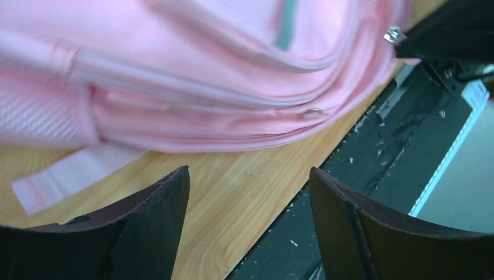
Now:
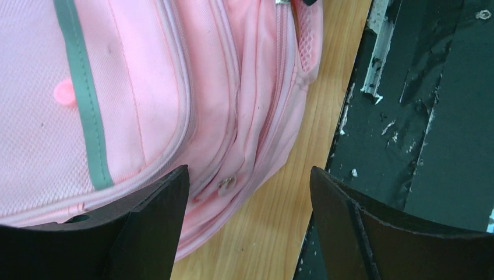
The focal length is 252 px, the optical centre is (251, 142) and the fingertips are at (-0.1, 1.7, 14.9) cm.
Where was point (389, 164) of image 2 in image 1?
[370, 166]
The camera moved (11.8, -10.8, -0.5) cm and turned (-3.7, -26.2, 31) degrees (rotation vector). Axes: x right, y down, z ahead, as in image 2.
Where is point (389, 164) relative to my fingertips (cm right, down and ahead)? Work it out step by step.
Same point in image 1: (370, 166)
Lens distortion: small
Without the rotation = (370, 166) rotated by (3.7, 26.2, -31) degrees = (549, 23)
Shift in x = 549 - 389 = 160 px
Pixels from centre = 549 - 251 = 298 px
Depth = (focal length · move right - pixels from centre · move ahead) / shift = (252 · 11.8 - 298 · (-0.5)) / 160 = (2973.6 - (-149)) / 160 = 3122.6 / 160 = 19.5 cm
Right of the camera = (x - centre x) · depth / focal length = (389 - 251) · 19.5 / 252 = 10.7 cm
Down from the camera = (y - centre y) · depth / focal length = (164 - 142) · 19.5 / 252 = 1.7 cm
From the fingertips = (right, down, depth) - fingertips = (10.7, 1.7, 19.5) - (-0.1, 1.7, 14.9) = (10.8, 0.0, 4.6) cm
If I closed now, would that point be between the fingertips? no
